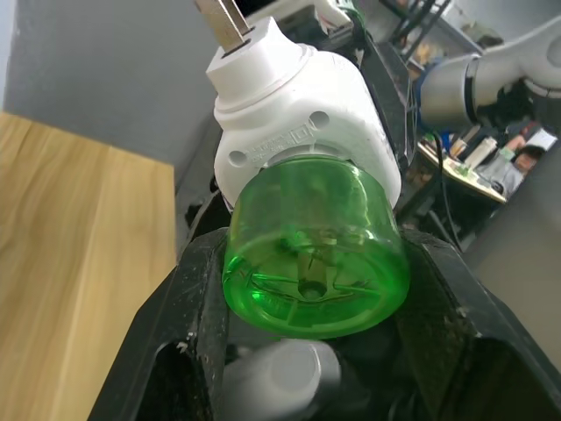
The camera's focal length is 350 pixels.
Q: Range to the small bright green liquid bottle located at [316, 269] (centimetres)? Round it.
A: about 8 centimetres
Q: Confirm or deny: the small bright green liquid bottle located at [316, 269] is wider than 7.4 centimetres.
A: no
